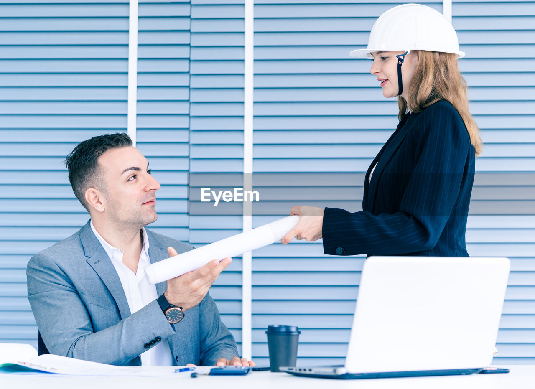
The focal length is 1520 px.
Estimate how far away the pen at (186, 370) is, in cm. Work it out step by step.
Edges: (174, 370), (195, 368)
True span parallel to the image plane: about 4.3 cm
Span in pixels = sqrt((195 - 174)^2 + (370 - 368)^2) = 21 px
Depth = focal length * true span / span in pixels = 1520 * 4.3 / 21 = 311.2 cm
